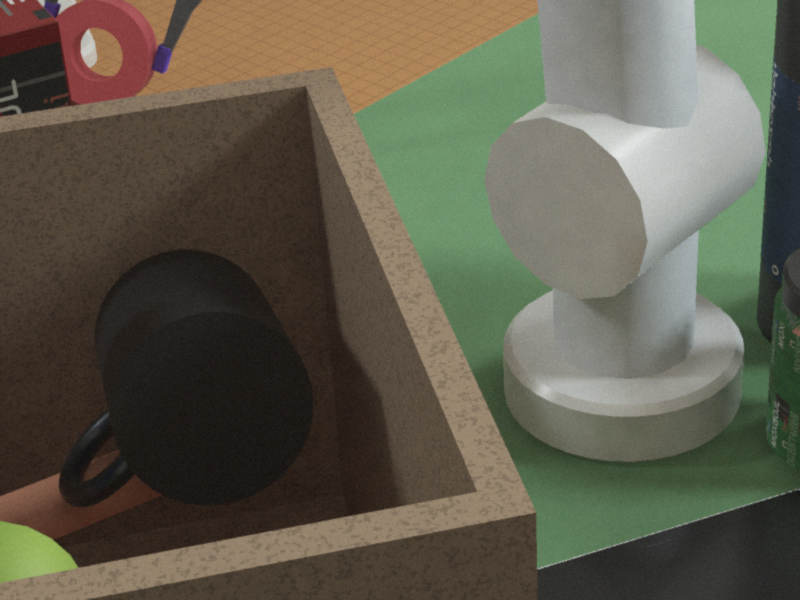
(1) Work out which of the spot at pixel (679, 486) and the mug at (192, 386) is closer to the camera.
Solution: The mug at (192, 386)
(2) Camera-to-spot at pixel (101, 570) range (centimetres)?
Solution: Approximately 51.8cm
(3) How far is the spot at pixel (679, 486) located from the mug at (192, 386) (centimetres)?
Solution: Approximately 28.8cm
